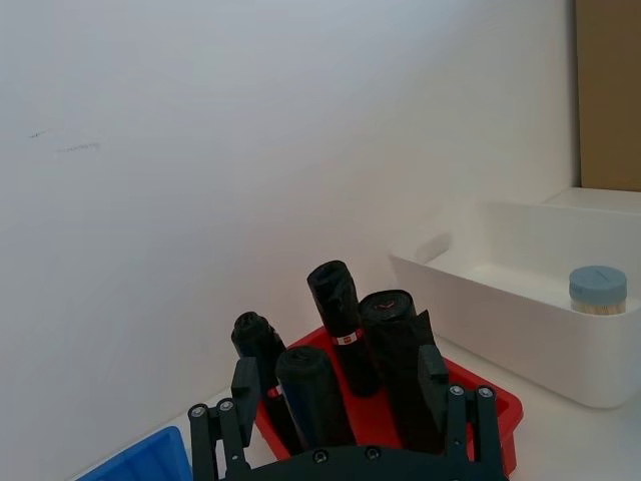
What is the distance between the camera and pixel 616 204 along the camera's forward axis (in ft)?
2.369

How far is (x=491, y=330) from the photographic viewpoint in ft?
1.366

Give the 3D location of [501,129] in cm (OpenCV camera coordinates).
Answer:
(32.6, -19.2, 71.6)

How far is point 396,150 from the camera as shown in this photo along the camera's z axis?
613mm

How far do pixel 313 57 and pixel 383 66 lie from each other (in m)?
0.113

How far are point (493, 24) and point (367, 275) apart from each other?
0.474 metres

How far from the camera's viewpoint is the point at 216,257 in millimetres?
507

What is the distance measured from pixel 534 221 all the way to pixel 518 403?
305mm

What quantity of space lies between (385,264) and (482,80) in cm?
35.8

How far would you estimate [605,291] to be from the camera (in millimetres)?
387

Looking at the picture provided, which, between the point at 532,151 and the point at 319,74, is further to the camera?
the point at 532,151

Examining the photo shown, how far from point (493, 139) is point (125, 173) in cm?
60.3

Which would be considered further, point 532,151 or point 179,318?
point 532,151

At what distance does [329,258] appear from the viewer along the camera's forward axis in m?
0.589

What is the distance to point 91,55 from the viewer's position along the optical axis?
0.408 meters

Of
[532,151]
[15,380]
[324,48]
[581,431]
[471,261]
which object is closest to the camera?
[581,431]

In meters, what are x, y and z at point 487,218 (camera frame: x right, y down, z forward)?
(0.252, -0.024, 0.602)

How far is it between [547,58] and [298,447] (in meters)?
0.790

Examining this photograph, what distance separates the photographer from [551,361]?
36.6 centimetres

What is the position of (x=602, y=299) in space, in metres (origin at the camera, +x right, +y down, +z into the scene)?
(0.279, 0.064, 0.389)

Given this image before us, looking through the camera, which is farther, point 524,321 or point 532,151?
point 532,151

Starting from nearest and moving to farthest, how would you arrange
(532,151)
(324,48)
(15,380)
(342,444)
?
1. (342,444)
2. (15,380)
3. (324,48)
4. (532,151)

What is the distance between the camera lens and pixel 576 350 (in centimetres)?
33.7
